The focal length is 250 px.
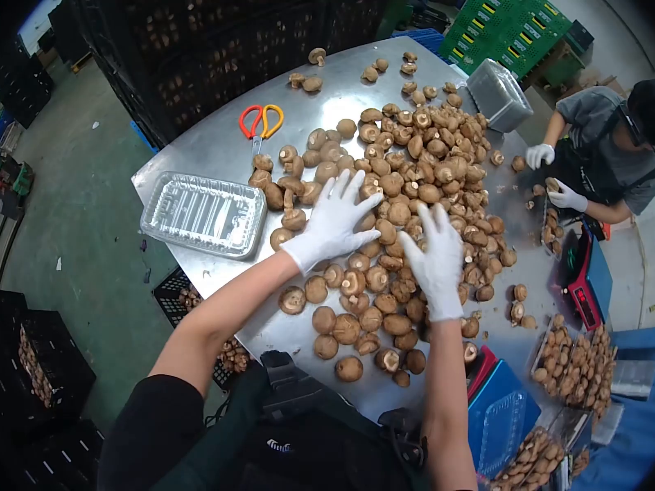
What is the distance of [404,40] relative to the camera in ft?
2.230

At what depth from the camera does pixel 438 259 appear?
0.358 m

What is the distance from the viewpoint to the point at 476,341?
18.78 inches

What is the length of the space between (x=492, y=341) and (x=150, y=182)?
89.0cm

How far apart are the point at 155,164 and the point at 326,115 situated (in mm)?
426

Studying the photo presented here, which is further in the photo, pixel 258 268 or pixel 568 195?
pixel 568 195

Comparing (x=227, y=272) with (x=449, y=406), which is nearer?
(x=449, y=406)

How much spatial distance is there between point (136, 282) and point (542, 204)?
185.6cm

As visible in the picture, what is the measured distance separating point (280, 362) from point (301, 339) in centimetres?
17.6

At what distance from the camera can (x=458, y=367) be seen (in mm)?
301

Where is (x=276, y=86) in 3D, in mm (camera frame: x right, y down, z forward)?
(-139, -425, 566)

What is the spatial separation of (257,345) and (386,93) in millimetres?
703

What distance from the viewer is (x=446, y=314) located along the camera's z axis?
0.332 meters

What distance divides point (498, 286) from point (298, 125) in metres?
0.636

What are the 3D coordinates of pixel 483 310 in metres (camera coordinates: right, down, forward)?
(0.372, 0.157, 0.502)

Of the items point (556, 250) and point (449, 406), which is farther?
point (556, 250)

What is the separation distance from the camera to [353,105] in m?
0.573

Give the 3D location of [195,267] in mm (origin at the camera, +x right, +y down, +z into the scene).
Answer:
(-256, 41, 438)

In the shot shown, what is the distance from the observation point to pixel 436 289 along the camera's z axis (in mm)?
346

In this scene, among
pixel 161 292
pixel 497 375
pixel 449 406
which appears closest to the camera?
pixel 449 406

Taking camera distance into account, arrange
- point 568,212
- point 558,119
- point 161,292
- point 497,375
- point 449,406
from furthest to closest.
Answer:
1. point 161,292
2. point 568,212
3. point 558,119
4. point 497,375
5. point 449,406

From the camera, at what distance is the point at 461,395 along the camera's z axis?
0.925ft

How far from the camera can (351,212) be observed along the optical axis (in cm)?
40.9
